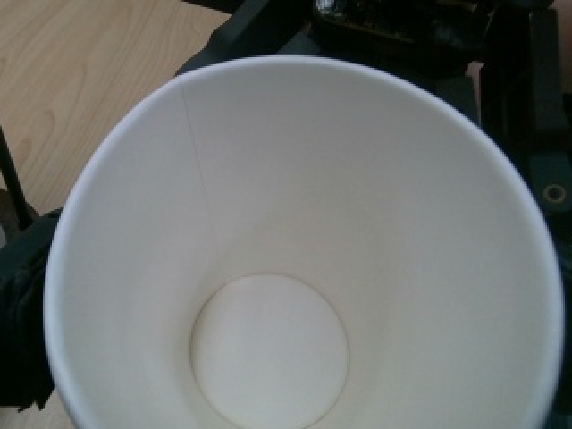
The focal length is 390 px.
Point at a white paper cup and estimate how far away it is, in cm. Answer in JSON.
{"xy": [302, 276], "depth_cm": 10.8}
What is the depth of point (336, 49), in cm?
12.1
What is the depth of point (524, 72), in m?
0.104
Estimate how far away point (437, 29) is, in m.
0.110
